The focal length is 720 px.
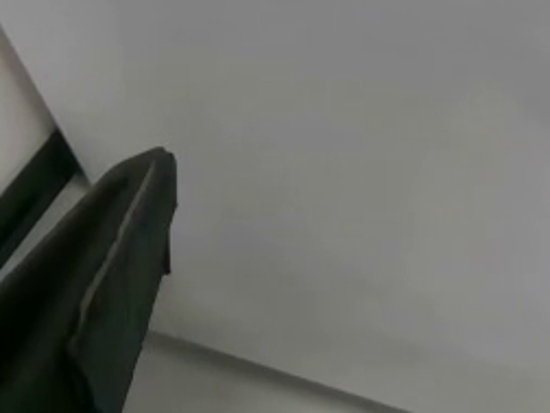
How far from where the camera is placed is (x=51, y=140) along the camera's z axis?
0.521 metres

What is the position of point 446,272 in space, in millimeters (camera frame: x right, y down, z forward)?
(103, 39, 417)

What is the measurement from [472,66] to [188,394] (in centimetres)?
52.7

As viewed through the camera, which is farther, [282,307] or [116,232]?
[282,307]

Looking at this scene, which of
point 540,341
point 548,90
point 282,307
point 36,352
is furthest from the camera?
point 282,307

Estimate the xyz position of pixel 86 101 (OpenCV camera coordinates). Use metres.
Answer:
(-0.113, -0.065, 0.463)

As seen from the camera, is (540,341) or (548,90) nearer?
(548,90)

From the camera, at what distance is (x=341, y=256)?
463mm

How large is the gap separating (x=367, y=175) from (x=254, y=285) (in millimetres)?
192

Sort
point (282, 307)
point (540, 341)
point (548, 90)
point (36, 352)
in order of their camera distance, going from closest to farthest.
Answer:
point (36, 352) → point (548, 90) → point (540, 341) → point (282, 307)

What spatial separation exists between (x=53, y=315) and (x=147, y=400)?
0.675 metres

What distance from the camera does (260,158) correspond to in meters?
0.422

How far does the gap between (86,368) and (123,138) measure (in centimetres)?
39.8

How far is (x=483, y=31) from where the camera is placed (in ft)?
0.907

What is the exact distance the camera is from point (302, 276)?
507mm

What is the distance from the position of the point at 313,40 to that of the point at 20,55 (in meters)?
0.209

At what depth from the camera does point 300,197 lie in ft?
1.428

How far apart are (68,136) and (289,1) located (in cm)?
23.9

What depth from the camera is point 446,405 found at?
552 mm

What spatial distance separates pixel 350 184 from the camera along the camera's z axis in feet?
1.317

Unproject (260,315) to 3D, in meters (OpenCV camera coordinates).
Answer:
(-0.008, 0.088, 0.587)

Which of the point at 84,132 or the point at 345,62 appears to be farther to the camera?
the point at 84,132

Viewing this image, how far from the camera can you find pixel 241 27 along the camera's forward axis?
0.344m
